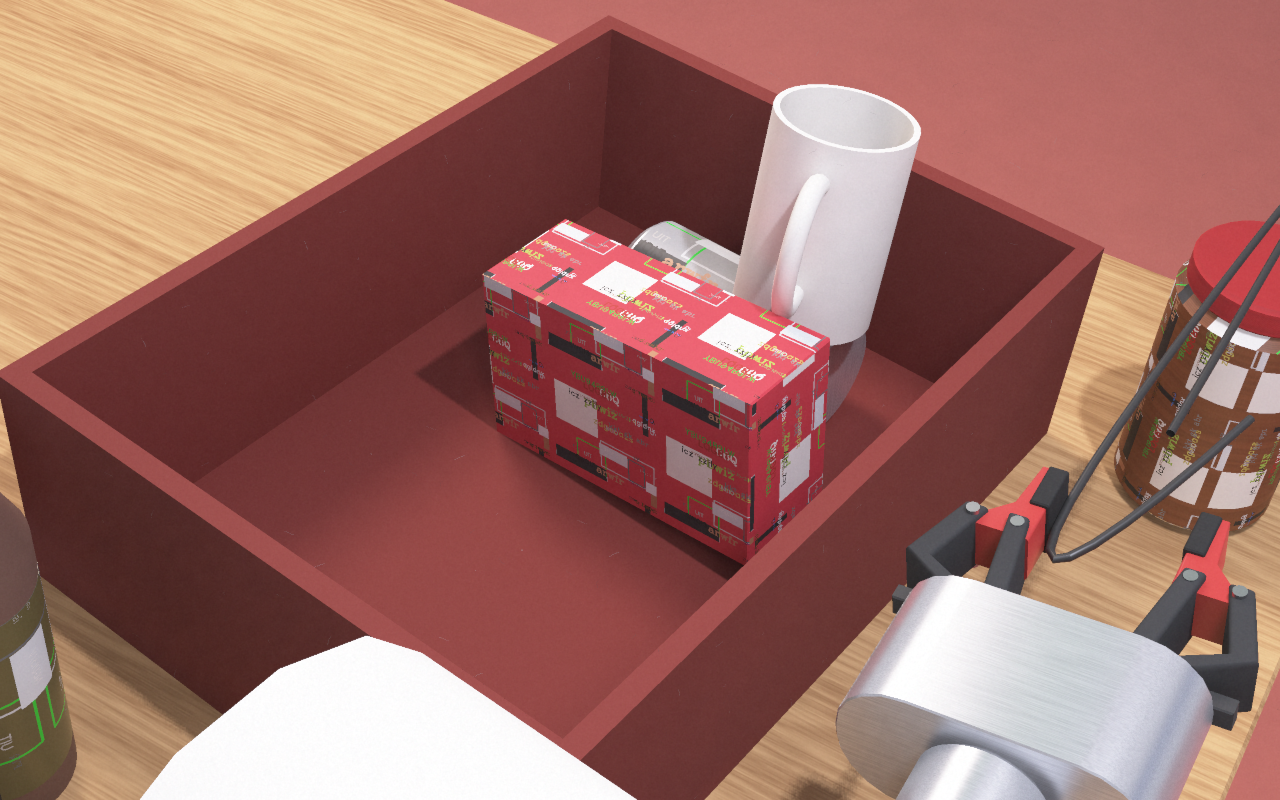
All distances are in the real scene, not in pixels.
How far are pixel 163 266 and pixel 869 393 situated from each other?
0.386 meters

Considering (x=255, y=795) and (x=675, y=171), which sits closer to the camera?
(x=255, y=795)

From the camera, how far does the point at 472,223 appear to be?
949 mm

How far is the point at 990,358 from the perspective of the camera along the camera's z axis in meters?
0.789

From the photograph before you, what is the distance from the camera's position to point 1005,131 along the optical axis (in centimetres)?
231.2

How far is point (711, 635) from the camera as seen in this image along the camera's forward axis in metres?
0.662

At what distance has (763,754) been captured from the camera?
77.0 cm

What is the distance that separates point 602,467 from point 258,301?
0.177 meters

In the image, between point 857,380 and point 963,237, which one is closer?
point 963,237

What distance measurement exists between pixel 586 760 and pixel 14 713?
22.5 centimetres

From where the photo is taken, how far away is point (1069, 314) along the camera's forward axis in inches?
33.92

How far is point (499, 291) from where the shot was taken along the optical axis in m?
0.839

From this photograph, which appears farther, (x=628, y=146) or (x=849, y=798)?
(x=628, y=146)

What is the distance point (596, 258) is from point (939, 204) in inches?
6.92

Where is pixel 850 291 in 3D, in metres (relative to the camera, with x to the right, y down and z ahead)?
(0.097, -0.050, 0.836)

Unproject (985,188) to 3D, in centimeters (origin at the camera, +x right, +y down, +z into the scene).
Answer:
(42.2, -25.8, 221.3)

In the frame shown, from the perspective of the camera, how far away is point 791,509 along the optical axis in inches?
32.85

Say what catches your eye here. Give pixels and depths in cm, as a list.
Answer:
- mug (826, 207): 80.9 cm
